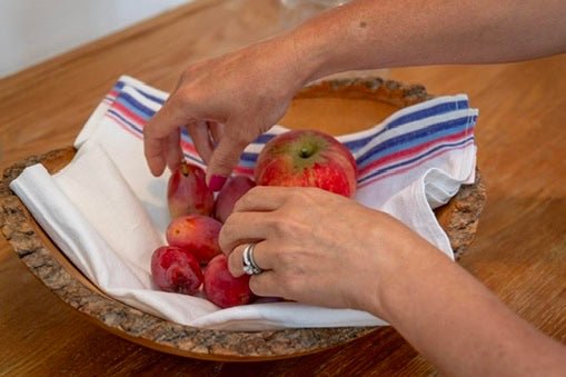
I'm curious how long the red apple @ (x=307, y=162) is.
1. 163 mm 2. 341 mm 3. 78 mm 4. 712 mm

3. 78 mm

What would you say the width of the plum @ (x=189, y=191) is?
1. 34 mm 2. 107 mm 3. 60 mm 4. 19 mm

1. 34 mm

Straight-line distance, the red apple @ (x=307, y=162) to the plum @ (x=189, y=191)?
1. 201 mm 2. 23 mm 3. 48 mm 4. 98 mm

4. 98 mm

